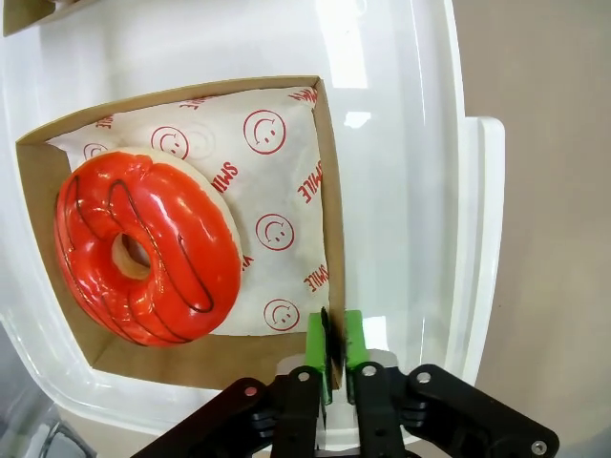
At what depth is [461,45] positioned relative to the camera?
0.402ft

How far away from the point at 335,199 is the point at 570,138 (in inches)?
4.96

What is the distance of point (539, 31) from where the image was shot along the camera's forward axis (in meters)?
0.114

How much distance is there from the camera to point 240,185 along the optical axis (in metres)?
0.140

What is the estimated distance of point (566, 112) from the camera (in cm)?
12.7

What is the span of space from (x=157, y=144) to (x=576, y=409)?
14.07 inches

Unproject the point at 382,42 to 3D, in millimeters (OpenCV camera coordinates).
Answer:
(30, -73, 117)

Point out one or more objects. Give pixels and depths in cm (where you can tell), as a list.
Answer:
- red donut [144,249]
- cardboard box [38,191]: 13.1 cm
- paper [278,191]: 14.0 cm
- white tray [400,143]: 13.1 cm

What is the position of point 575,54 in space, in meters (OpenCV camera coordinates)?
(0.133, -0.088, 0.115)

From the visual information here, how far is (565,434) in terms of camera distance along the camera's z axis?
0.215 meters

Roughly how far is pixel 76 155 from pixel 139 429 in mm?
178

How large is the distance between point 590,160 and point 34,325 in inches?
14.37

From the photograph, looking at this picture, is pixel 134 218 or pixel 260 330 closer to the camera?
pixel 134 218

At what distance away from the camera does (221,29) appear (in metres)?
0.121

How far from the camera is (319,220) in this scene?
144 mm

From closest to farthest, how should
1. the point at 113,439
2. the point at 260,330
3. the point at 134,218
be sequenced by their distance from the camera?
the point at 134,218
the point at 260,330
the point at 113,439

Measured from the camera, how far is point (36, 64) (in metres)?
0.129

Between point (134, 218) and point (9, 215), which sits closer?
point (134, 218)
